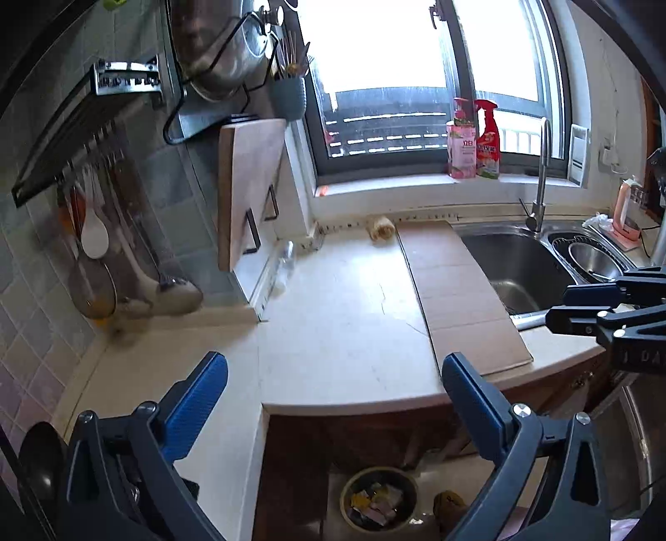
What is the depth value of the white counter located at (x=333, y=316) in inches? Answer in JSON.

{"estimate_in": 18.9}

How far is the small crumpled brown scrap located at (x=380, y=228) from me, looking through this camera in inches? Answer in JSON.

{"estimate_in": 26.1}

Which is the more faraway one, the spot at pixel (x=215, y=464) or the spot at pixel (x=445, y=466)? Answer in JSON.

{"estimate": "spot at pixel (x=445, y=466)"}

quick check: the spot at pixel (x=393, y=390) or the spot at pixel (x=403, y=117) closer to cam? Answer in JSON.

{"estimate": "spot at pixel (x=393, y=390)"}

Please report the distance between the lens and the spot at pixel (x=506, y=458). In inches, please. Answer in JSON.

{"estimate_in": 1.7}

